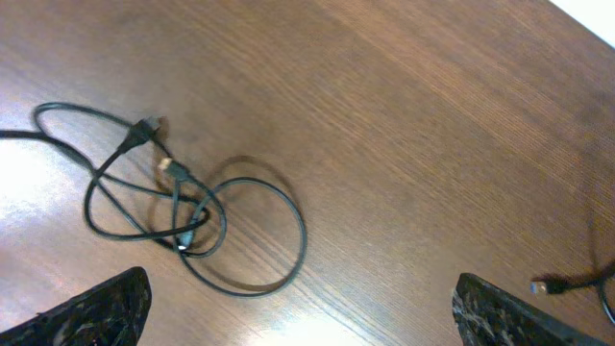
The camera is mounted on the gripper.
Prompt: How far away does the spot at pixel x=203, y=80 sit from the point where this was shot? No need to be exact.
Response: I'd estimate 35 centimeters.

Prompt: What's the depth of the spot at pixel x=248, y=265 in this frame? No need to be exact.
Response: It's about 36 centimeters away.

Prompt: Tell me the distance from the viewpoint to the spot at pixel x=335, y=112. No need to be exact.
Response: Close to 35 centimeters.

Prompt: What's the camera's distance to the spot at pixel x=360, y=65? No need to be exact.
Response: Its depth is about 34 centimeters.

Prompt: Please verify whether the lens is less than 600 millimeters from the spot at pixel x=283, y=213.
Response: Yes.

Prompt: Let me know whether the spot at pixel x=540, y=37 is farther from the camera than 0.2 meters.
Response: Yes.

